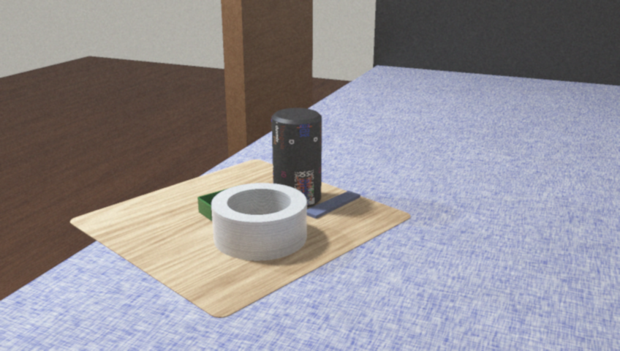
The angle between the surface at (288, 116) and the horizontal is 1 deg.
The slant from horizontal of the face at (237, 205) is 90 deg.
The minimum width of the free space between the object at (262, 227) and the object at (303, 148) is 3.2 cm.
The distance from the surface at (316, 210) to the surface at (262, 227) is 14.0 cm.
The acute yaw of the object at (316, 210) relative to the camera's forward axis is 42 deg.
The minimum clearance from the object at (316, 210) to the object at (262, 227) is 2.8 cm.
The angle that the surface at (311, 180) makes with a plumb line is 0 deg.
